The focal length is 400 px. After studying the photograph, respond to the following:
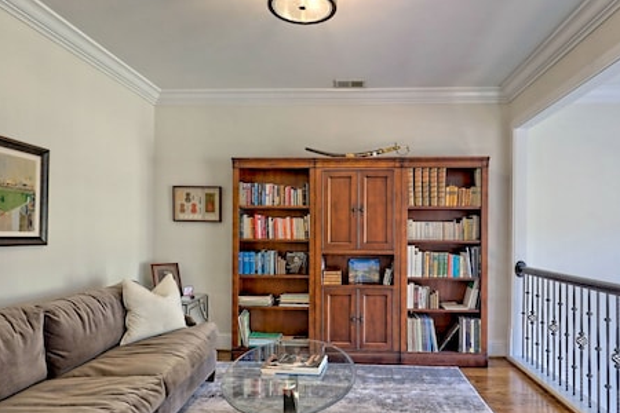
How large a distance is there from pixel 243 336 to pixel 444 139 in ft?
9.11

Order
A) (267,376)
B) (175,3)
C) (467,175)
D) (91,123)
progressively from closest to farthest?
(267,376), (175,3), (91,123), (467,175)

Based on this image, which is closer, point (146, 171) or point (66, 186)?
point (66, 186)

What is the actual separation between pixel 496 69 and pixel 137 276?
3.81 meters

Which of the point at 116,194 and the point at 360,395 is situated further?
the point at 116,194

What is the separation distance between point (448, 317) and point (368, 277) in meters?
0.94

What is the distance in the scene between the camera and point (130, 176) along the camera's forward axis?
379 cm

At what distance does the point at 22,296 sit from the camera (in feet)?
8.29

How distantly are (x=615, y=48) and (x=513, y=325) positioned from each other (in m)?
2.47

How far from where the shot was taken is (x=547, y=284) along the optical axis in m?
3.43

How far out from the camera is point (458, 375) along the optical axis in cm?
325

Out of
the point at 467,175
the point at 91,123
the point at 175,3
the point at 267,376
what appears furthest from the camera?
the point at 467,175

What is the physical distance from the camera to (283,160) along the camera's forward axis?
3.73 m

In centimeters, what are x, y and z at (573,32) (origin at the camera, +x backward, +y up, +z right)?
(-269, 115, 176)

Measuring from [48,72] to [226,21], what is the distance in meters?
1.27

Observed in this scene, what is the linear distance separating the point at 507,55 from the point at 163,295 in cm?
327

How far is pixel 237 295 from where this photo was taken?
12.1ft

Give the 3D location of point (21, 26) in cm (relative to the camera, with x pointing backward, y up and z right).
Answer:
(-258, 112, -180)

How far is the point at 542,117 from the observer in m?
3.44

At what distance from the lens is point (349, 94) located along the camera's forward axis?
13.2 ft

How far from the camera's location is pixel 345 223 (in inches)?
144

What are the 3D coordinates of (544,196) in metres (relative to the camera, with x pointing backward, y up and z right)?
(-3.81, 0.09, 2.27)

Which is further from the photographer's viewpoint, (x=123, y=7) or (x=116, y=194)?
(x=116, y=194)
